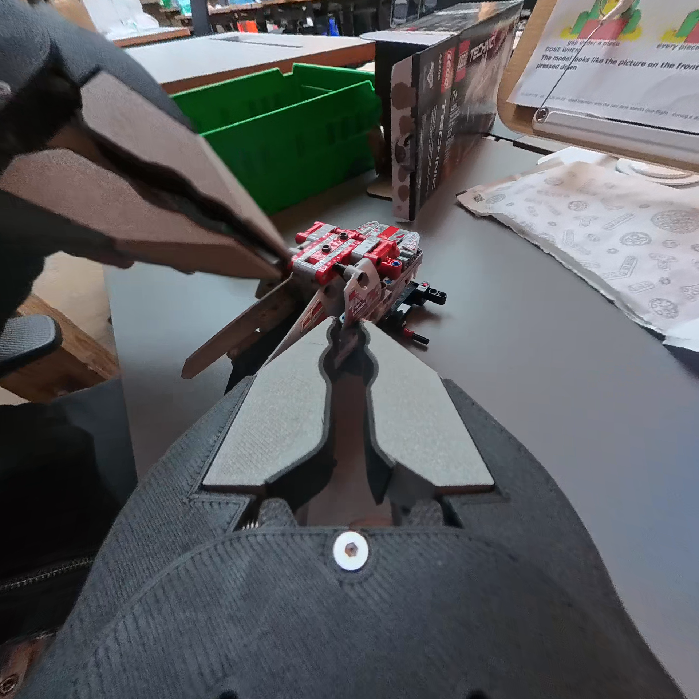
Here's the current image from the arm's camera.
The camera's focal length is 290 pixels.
Tell me the distance from the camera to the table at pixel <529, 378>.
A: 203 mm
B: 349 mm
Answer: A: 203 mm
Quick one: depth of pixel <626, 450>?
A: 106 mm
B: 66 mm
C: 169 mm
Answer: C: 169 mm
Range to pixel <682, 355>?
A: 873 mm
B: 203 mm
C: 1811 mm
D: 421 mm
Answer: B: 203 mm
Please determine how far apart pixel <80, 520> and the table at pixel <529, 378> are.
A: 498 mm
B: 338 mm
C: 230 mm
Answer: B: 338 mm
Give the depth of pixel <672, 248> relative to the camera.
A: 243 mm
B: 1156 mm
C: 530 mm
Answer: A: 243 mm
I want to know how far pixel <359, 48> is from the camera.
A: 730 mm
B: 161 mm
C: 343 mm
D: 1554 mm
Answer: A: 730 mm
please estimate depth for pixel <520, 80>
A: 175 mm
B: 323 mm
C: 595 mm
Answer: B: 323 mm
What's the z-distance of pixel <509, 374> from the camera?
A: 131 mm
B: 206 mm
C: 325 mm
Answer: B: 206 mm
